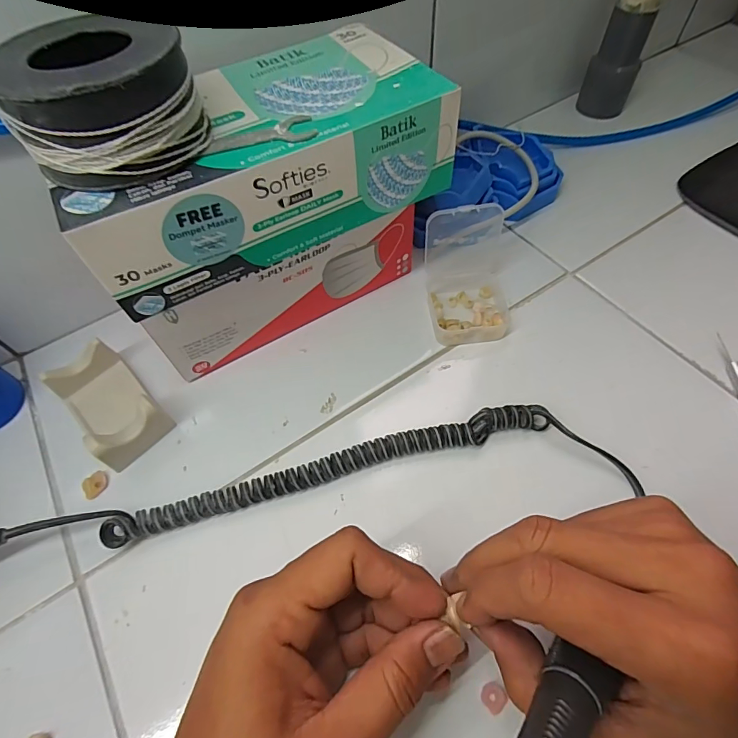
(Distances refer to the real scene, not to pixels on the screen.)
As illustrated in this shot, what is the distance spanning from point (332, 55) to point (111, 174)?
0.158 meters

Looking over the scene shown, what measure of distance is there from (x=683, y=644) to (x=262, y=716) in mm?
141

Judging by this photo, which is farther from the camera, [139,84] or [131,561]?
[131,561]

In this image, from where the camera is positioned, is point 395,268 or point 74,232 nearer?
point 74,232

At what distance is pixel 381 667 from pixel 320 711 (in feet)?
0.089

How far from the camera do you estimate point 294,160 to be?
0.698 ft

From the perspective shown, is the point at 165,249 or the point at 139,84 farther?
the point at 165,249

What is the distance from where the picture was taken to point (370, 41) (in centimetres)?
26.8

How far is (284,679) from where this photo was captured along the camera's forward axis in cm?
16.2

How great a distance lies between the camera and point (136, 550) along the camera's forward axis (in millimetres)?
258

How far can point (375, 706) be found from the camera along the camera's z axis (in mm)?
162

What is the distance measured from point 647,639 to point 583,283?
278mm

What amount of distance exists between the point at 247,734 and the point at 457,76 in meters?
0.580

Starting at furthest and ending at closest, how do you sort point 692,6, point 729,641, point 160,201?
1. point 692,6
2. point 160,201
3. point 729,641

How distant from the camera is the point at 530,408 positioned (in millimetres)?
279

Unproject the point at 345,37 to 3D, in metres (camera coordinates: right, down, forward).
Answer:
(-0.015, -0.212, 0.274)

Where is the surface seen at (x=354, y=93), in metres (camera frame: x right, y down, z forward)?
(-0.008, -0.154, 0.240)

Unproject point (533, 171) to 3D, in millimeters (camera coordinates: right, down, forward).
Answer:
(141, -169, 369)

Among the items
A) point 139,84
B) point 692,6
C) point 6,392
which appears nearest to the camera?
point 139,84

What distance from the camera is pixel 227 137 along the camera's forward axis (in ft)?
0.723

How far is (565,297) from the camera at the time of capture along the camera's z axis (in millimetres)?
340

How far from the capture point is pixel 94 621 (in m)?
0.238

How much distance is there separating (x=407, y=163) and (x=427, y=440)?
169mm
